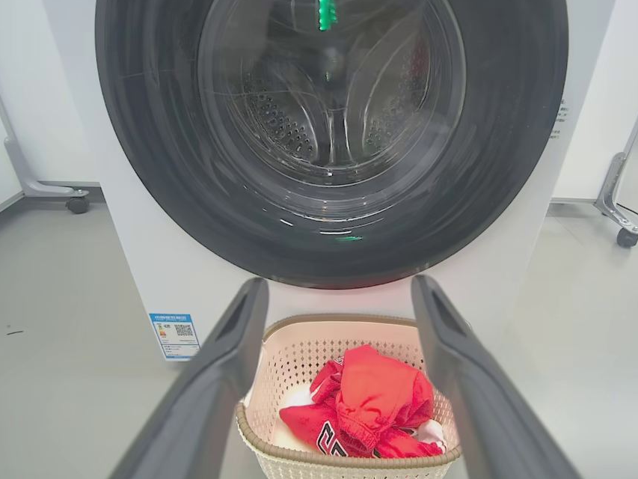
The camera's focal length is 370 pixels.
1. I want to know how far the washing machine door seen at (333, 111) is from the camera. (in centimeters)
Around 46.3 cm
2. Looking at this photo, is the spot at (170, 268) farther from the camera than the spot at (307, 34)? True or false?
True
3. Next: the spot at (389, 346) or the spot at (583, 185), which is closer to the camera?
The spot at (389, 346)
